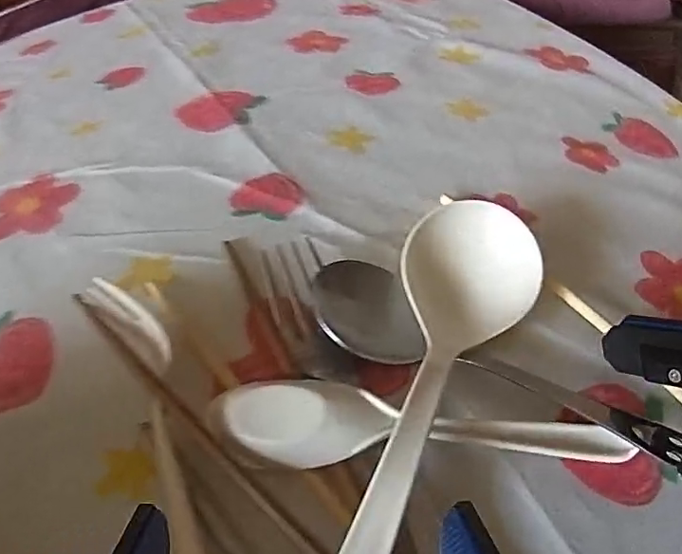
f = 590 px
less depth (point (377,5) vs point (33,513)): Point (33,513)
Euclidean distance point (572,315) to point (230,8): 16.1 inches
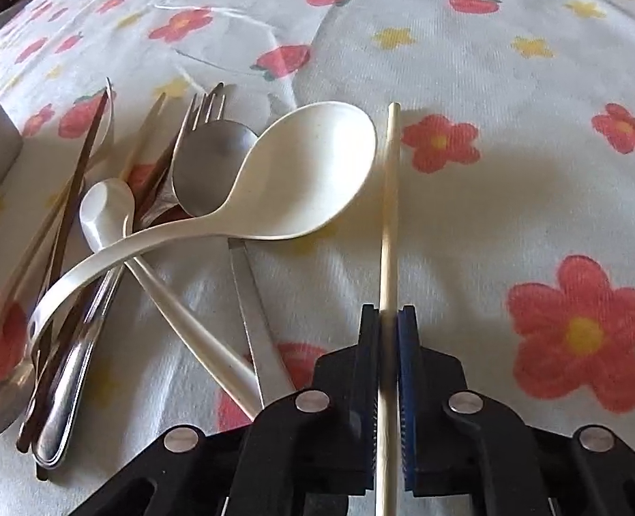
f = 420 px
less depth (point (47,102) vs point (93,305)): Point (93,305)
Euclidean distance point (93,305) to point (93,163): 3.9 inches
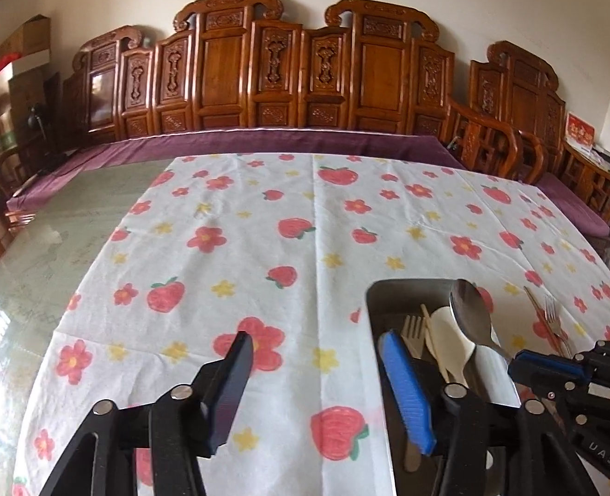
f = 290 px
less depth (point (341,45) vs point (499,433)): Point (499,433)
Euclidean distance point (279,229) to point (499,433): 14.7 inches
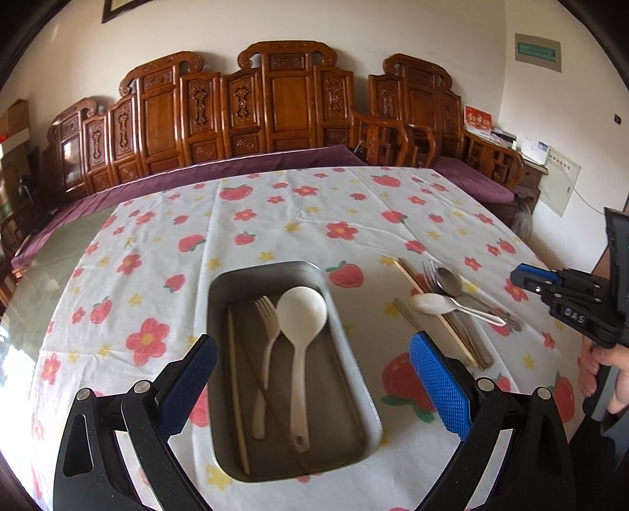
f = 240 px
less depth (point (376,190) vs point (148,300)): Point (148,300)
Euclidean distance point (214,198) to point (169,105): 37.8 inches
